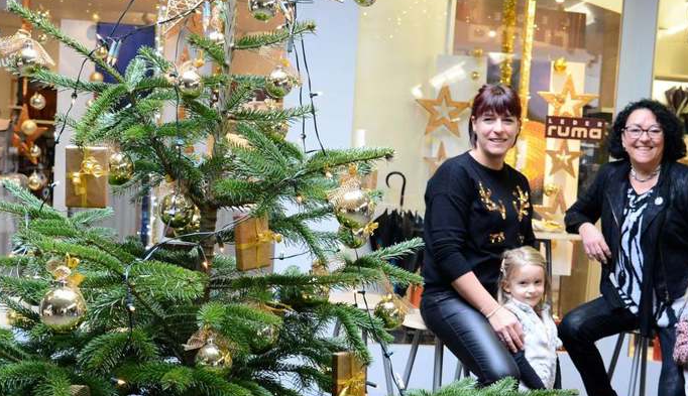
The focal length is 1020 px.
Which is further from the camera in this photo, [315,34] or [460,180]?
[315,34]

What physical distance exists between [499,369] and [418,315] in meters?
0.68

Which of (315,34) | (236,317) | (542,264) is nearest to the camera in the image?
(236,317)

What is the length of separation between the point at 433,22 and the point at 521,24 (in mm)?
560

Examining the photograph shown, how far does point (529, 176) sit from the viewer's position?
642cm

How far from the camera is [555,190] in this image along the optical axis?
21.2ft

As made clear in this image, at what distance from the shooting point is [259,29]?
5639 millimetres

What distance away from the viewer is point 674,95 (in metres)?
6.35

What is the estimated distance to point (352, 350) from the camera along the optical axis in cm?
236

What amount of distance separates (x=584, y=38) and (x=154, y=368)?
4.97 metres

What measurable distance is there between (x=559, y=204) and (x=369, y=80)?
4.70 ft

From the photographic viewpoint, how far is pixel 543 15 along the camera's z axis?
21.1 ft

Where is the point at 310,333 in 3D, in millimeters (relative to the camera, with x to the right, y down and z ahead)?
(-80, 321, 2417)

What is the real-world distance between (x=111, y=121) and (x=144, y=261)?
0.36 meters

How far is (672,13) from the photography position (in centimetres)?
638

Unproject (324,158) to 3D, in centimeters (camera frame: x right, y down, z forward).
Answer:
(-4, -8, 220)

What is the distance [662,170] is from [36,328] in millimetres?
2953

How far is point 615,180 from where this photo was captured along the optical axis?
14.7 ft

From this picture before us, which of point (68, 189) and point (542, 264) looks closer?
point (68, 189)

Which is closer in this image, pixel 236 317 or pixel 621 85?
pixel 236 317

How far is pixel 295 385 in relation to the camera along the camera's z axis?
2490 millimetres

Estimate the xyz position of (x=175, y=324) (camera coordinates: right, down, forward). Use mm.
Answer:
(-379, 285, 2267)

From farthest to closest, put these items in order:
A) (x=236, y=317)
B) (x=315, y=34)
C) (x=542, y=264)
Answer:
(x=315, y=34)
(x=542, y=264)
(x=236, y=317)
